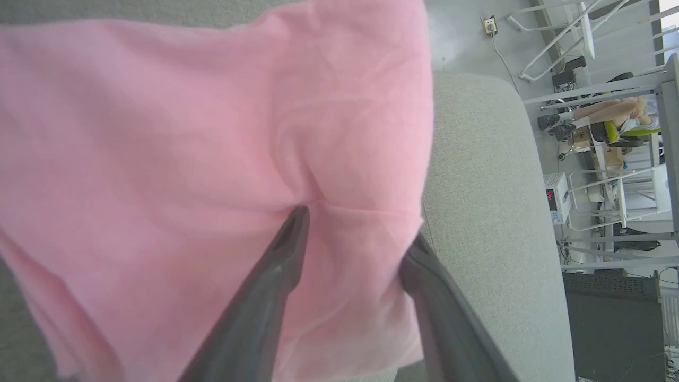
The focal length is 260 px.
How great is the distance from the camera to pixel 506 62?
1994 millimetres
